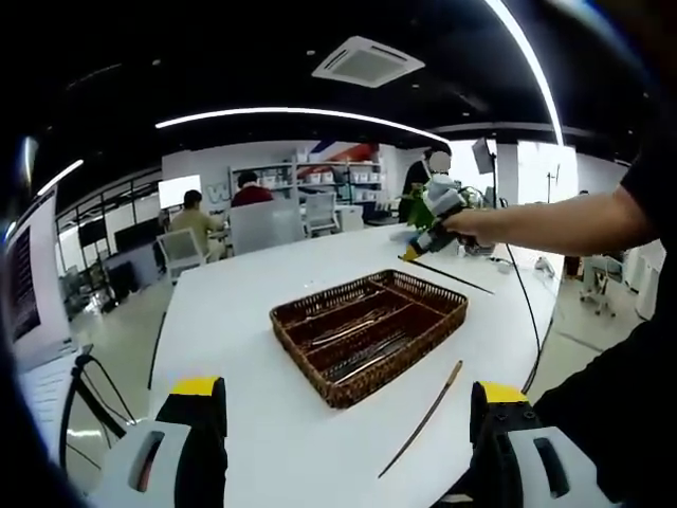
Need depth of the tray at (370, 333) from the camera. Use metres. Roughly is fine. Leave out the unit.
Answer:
0.40
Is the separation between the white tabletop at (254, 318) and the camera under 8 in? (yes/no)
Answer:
no
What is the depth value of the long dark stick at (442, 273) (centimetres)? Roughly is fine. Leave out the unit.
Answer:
70
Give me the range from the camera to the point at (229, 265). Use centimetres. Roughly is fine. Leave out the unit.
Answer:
90
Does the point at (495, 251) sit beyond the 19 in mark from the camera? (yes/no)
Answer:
yes
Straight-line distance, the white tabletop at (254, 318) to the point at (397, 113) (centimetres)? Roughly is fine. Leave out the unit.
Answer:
459
